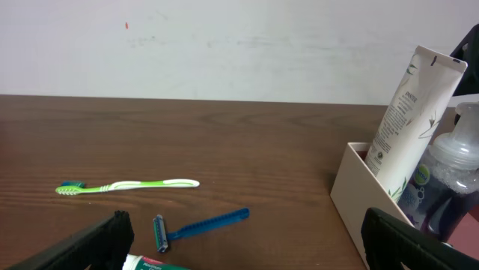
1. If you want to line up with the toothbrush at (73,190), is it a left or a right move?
left
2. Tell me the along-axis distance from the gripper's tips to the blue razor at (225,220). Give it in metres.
roughly 0.154 m
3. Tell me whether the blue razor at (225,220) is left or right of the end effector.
left
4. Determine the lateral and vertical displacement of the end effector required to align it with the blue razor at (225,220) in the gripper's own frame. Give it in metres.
left by 0.019 m; down by 0.155 m
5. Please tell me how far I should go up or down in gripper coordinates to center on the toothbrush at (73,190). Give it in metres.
down by 0.138 m
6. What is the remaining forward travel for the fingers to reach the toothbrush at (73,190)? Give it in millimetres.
roughly 189 mm
